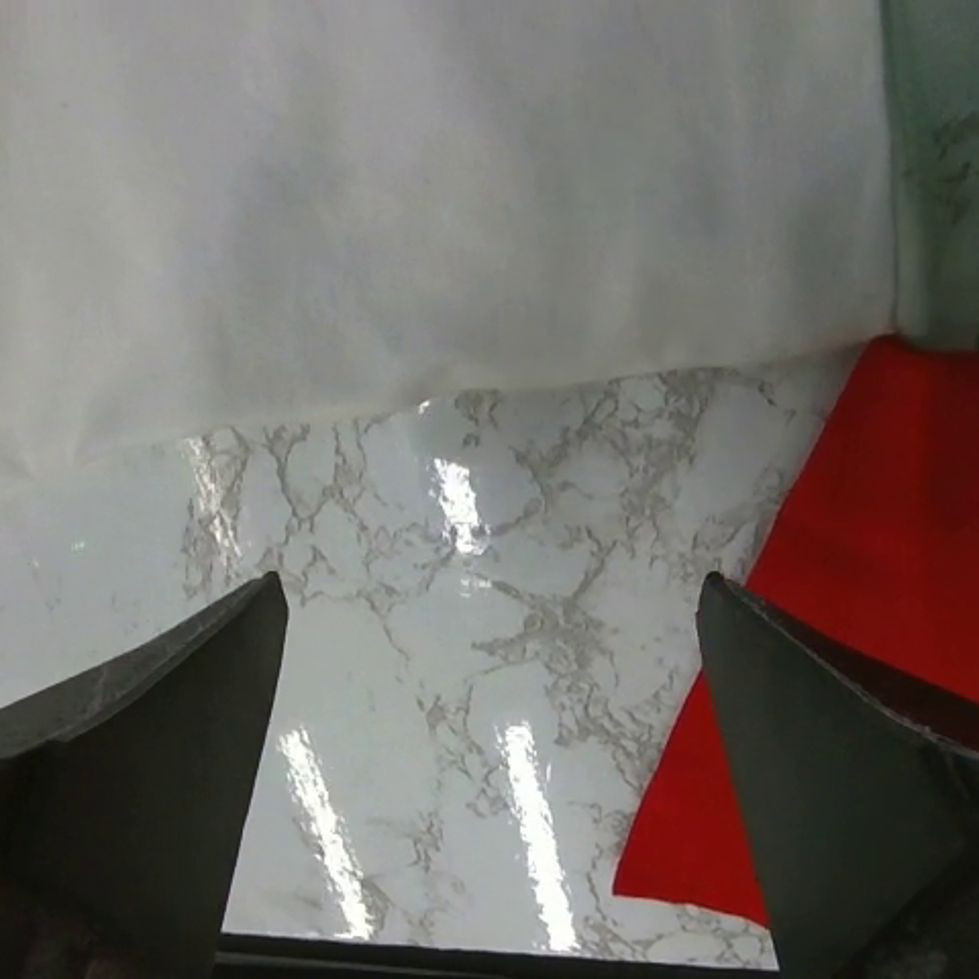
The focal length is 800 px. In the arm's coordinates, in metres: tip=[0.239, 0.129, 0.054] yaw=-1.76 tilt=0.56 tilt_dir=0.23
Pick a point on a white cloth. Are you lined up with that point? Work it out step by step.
White cloth: at (147, 219)
Going straight down, the gripper lands at: (534, 520)
Error right in the image ≈ -0.088 m
Error up in the image ≈ 0.068 m
Image right, in the arm's axes = (cos(yaw), sin(yaw)) = (cos(-1.76), sin(-1.76)) = (-0.188, -0.982)
Image up, in the arm's axes = (-sin(yaw), cos(yaw)) = (0.982, -0.188)
Move = error right · image right + error up · image up = -0.088 · (-0.188, -0.982) + 0.068 · (0.982, -0.188) = (0.083, 0.074) m
Target = tip + move = (0.239, 0.129) + (0.083, 0.074) = (0.322, 0.203) m
Distance to move = √(0.083² + 0.074²) = 0.111 m
Lined up (within 0.02 m)? 0.111 ≥ 0.02, so no
